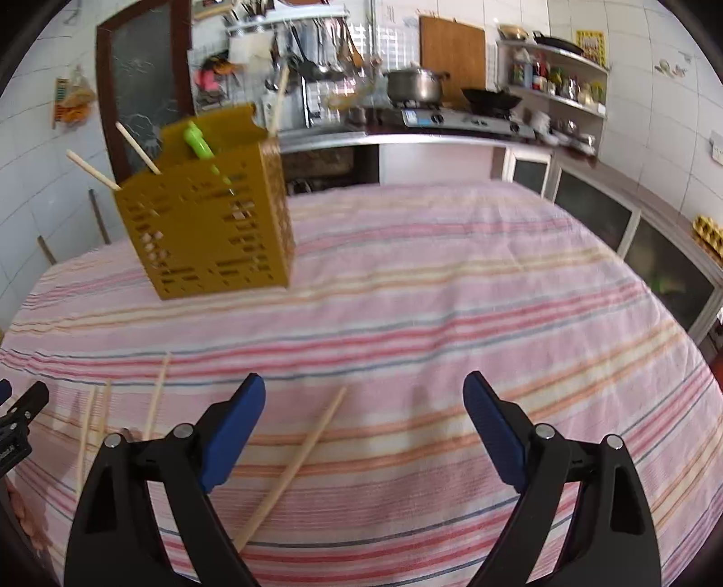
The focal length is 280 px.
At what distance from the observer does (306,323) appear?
0.677ft

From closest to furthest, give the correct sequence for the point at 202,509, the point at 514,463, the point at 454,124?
the point at 202,509 < the point at 514,463 < the point at 454,124

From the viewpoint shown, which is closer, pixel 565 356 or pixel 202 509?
pixel 202 509

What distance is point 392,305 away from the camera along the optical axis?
0.217 metres

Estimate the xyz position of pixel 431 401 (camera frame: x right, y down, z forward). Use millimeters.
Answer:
(41, 63, 156)

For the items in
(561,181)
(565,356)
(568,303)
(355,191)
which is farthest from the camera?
(561,181)

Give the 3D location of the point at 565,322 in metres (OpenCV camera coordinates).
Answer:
(0.169, 0.022, 0.188)

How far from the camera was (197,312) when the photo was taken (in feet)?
0.726

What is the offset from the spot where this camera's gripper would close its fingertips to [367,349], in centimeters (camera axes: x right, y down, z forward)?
(0.2, -0.1, 5.8)

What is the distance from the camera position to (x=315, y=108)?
43.90 inches

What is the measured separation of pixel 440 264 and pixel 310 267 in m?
0.124

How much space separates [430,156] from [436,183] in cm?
68.8

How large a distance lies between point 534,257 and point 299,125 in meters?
1.312

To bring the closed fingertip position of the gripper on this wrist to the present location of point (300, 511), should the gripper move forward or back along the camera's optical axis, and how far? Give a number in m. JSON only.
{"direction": "back", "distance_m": 0.021}

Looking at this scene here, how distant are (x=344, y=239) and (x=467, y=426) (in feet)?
0.718

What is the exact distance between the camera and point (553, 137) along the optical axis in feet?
3.701

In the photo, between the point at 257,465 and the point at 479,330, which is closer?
the point at 257,465

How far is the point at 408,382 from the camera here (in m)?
0.167

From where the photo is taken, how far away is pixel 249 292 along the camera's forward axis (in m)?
0.242

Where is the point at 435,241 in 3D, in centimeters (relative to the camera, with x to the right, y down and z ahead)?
(7.6, -5.7, 28.3)

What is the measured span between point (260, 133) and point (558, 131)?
1896mm

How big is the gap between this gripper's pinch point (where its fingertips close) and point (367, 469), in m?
0.056

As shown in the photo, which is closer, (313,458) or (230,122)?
(313,458)

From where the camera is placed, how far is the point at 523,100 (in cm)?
126.3

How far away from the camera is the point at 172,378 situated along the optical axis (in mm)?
167

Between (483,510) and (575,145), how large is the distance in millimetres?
1904

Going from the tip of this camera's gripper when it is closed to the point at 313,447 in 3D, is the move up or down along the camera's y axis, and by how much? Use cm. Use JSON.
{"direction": "down", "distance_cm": 4.8}
